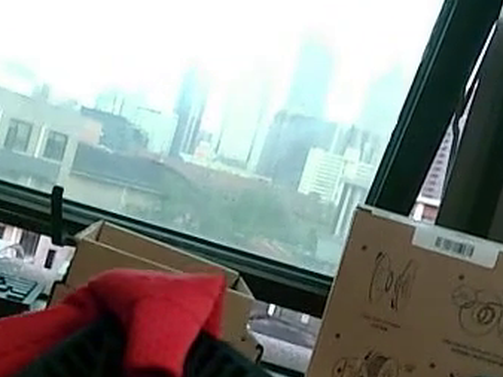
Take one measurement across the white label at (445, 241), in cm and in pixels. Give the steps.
True size ~ 6.9 cm
Opposite edges: (414, 232), (497, 257)
Apparent size = sqrt((497 - 414)**2 + (257 - 232)**2) = 87 px
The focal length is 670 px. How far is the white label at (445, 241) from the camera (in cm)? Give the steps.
Distance = focal length * true size / apparent size = 670 * 6.9 / 87 = 53.1 cm
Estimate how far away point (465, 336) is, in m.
0.559
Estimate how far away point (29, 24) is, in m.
0.847
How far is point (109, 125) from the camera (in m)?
0.853
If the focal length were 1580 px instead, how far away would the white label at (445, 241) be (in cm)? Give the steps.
Distance = focal length * true size / apparent size = 1580 * 6.9 / 87 = 125.3 cm
